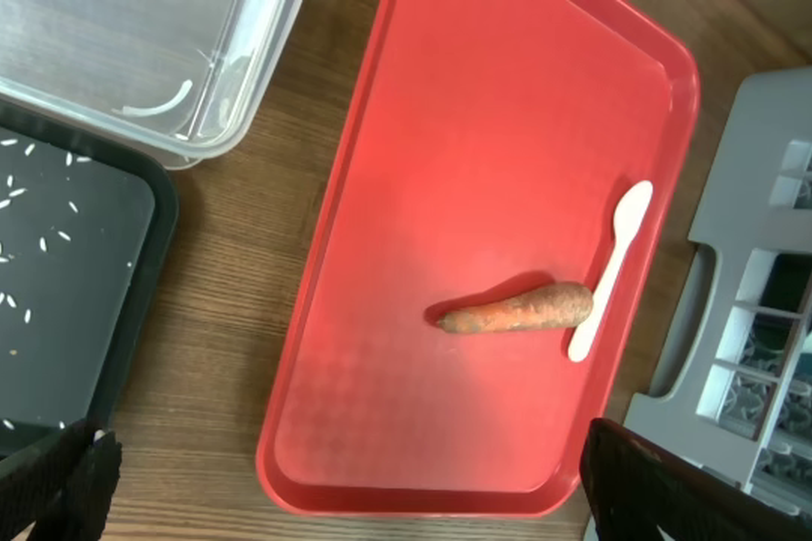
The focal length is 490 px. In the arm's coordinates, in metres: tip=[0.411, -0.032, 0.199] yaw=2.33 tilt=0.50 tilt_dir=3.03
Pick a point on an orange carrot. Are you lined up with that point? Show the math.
Orange carrot: pixel (554, 307)
Spot straight below the gripper: (210, 281)
Error right in the picture: about 0.238 m
Error up in the picture: about -0.027 m
Picture right, in the arm's axes = (cos(yaw), sin(yaw)) = (cos(2.33), sin(2.33)) = (-0.688, 0.725)
Picture up, in the arm's axes = (-sin(yaw), cos(yaw)) = (-0.725, -0.688)
Move = error right * picture right + error up * picture up = 0.238 * (-0.688, 0.725) + (-0.027) * (-0.725, -0.688) = (-0.144, 0.191) m
Goal = tip + move = (0.411, -0.032) + (-0.144, 0.191) = (0.267, 0.159) m
Distance to move = sqrt((-0.144)^2 + 0.191^2) = 0.239 m
Lined up (within 0.02 m)? 0.239 >= 0.02, so no
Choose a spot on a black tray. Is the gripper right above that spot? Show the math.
Black tray: pixel (50, 350)
Spot straight below the gripper: (210, 281)
Error right in the picture: about -0.085 m
Error up in the picture: about -0.031 m
Picture right, in the arm's axes = (cos(yaw), sin(yaw)) = (cos(2.33), sin(2.33)) = (-0.688, 0.725)
Picture up, in the arm's axes = (-sin(yaw), cos(yaw)) = (-0.725, -0.688)
Move = error right * picture right + error up * picture up = -0.085 * (-0.688, 0.725) + (-0.031) * (-0.725, -0.688) = (0.081, -0.040) m
Goal = tip + move = (0.411, -0.032) + (0.081, -0.040) = (0.492, -0.072) m
Distance to move = sqrt(0.081^2 + (-0.040)^2) = 0.090 m
Lined up (within 0.02 m)? 0.090 >= 0.02, so no
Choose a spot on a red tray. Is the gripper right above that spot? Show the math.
Red tray: pixel (524, 110)
Spot straight below the gripper: (210, 281)
Error right in the picture: about 0.221 m
Error up in the picture: about 0.115 m
Picture right, in the arm's axes = (cos(yaw), sin(yaw)) = (cos(2.33), sin(2.33)) = (-0.688, 0.725)
Picture up, in the arm's axes = (-sin(yaw), cos(yaw)) = (-0.725, -0.688)
Move = error right * picture right + error up * picture up = 0.221 * (-0.688, 0.725) + 0.115 * (-0.725, -0.688) = (-0.235, 0.081) m
Goal = tip + move = (0.411, -0.032) + (-0.235, 0.081) = (0.176, 0.049) m
Distance to move = sqrt((-0.235)^2 + 0.081^2) = 0.249 m
Lined up (within 0.02 m)? 0.249 >= 0.02, so no
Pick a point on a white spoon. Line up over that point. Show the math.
White spoon: pixel (630, 209)
Spot straight below the gripper: (210, 281)
Error right in the picture: about 0.330 m
Error up in the picture: about 0.044 m
Picture right, in the arm's axes = (cos(yaw), sin(yaw)) = (cos(2.33), sin(2.33)) = (-0.688, 0.725)
Picture up, in the arm's axes = (-sin(yaw), cos(yaw)) = (-0.725, -0.688)
Move = error right * picture right + error up * picture up = 0.330 * (-0.688, 0.725) + 0.044 * (-0.725, -0.688) = (-0.259, 0.209) m
Goal = tip + move = (0.411, -0.032) + (-0.259, 0.209) = (0.152, 0.177) m
Distance to move = sqrt((-0.259)^2 + 0.209^2) = 0.333 m
Lined up already (within 0.02 m)? 0.333 >= 0.02, so no
